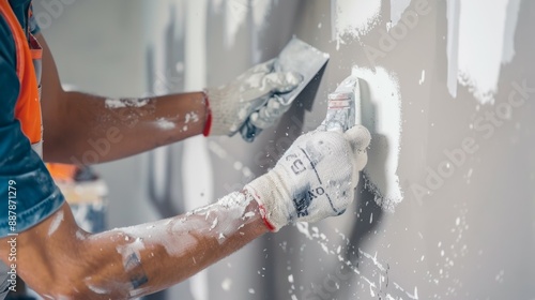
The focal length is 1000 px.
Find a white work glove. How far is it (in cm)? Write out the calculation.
Pixel: (312, 178)
Edges: (262, 214), (369, 135)
Size in pixels = √((369 − 262)² + (214 − 135)²) = 133 px
Actual size ≈ 16.4 cm
Distance from the camera = focal length × actual size / size in pixels = 1000 × 16.4 / 133 = 123.3 cm
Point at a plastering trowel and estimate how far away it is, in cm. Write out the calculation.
Pixel: (292, 63)
Edges: (246, 139), (311, 46)
Size in pixels = √((311 − 246)² + (139 − 46)²) = 113 px
Actual size ≈ 16.2 cm
Distance from the camera = focal length × actual size / size in pixels = 1000 × 16.2 / 113 = 143.4 cm
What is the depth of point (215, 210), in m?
1.234
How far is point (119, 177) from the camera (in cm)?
180.6
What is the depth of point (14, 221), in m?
1.123
